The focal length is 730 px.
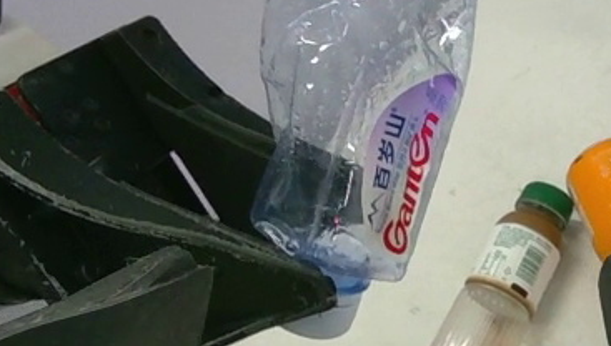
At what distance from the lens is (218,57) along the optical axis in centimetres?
79.2

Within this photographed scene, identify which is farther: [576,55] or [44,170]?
[576,55]

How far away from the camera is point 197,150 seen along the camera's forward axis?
27.7 cm

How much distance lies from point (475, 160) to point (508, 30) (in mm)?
185

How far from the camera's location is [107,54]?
27.5 centimetres

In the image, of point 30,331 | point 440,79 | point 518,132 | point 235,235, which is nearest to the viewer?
point 30,331

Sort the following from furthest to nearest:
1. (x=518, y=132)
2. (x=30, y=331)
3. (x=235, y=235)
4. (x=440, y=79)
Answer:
(x=518, y=132) > (x=235, y=235) > (x=440, y=79) > (x=30, y=331)

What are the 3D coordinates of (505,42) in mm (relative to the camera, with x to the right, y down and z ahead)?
(210, -137, 736)

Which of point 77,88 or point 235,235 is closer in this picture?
point 235,235

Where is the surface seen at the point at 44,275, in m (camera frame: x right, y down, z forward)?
(-0.077, 0.031, 0.232)

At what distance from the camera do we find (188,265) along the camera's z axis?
0.14 m

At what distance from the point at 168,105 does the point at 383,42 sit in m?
0.10

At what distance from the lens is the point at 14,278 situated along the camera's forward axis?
0.28m

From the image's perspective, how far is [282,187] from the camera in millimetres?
223

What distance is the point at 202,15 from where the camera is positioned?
0.77m

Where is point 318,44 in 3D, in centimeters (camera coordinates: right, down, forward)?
(0.5, -3.7, 20.8)

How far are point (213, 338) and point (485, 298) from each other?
285 millimetres

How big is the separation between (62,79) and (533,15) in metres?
0.59

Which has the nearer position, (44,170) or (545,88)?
(44,170)

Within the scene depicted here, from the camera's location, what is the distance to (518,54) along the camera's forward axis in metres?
0.71

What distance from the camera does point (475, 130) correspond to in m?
0.67

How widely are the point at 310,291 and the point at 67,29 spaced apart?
22.83 inches

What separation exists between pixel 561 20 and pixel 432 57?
56.4 centimetres
